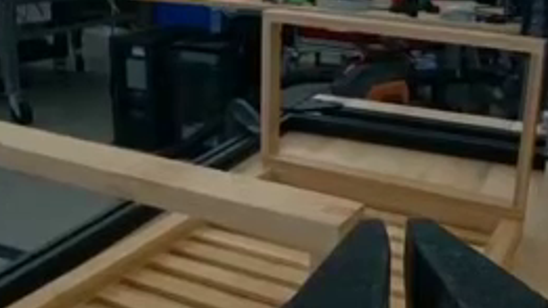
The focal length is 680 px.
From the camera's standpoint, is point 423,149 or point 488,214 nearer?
point 488,214

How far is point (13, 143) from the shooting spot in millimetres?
265

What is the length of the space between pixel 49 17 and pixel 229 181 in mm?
3847

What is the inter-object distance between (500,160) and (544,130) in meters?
0.06

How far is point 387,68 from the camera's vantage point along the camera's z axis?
2775 millimetres

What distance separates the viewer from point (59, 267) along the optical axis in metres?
0.50

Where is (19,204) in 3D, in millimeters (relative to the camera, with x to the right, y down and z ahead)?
(-900, 179, 2536)

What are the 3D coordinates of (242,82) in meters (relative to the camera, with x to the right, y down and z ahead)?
(-0.131, -0.319, 3.060)

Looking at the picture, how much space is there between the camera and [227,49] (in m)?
2.97

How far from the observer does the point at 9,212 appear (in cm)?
247.5

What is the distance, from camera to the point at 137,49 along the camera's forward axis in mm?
3244

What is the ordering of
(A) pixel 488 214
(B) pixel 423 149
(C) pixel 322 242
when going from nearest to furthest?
(C) pixel 322 242 < (A) pixel 488 214 < (B) pixel 423 149

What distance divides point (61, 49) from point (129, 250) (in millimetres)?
4109

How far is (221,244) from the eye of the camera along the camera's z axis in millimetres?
533

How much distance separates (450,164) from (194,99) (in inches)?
96.49

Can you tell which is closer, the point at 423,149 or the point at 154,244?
the point at 154,244

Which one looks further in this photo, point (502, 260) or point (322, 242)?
point (502, 260)

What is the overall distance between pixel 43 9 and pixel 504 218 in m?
3.67

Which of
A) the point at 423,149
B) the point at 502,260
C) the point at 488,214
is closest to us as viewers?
the point at 502,260

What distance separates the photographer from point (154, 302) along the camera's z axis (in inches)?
17.95

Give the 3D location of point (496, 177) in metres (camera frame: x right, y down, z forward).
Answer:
(0.235, 0.024, 0.695)

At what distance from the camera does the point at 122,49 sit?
328.6cm

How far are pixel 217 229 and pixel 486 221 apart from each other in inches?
8.93
